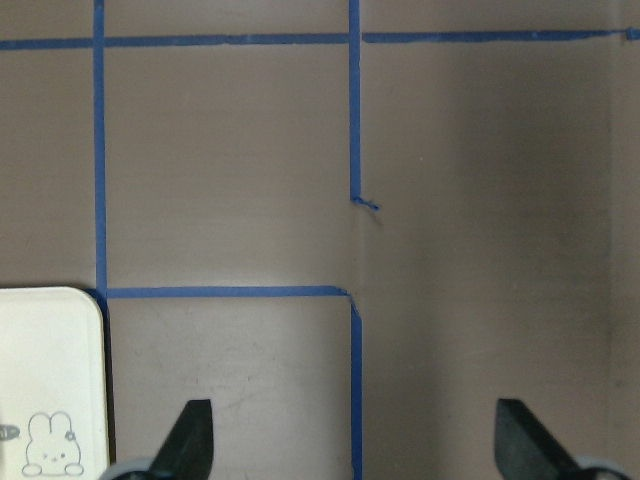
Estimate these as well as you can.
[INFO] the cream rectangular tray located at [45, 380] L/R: left
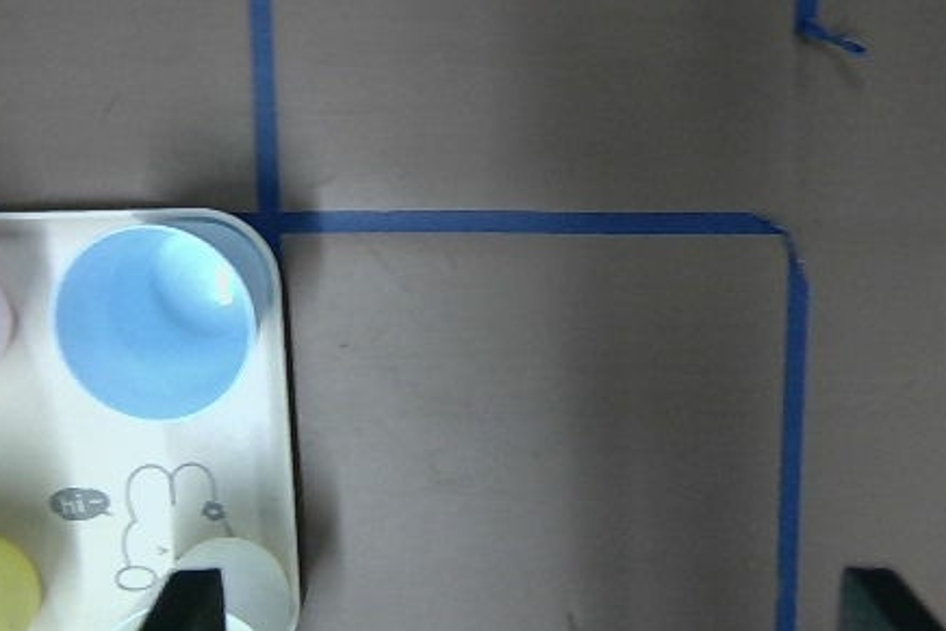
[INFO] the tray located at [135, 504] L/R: left
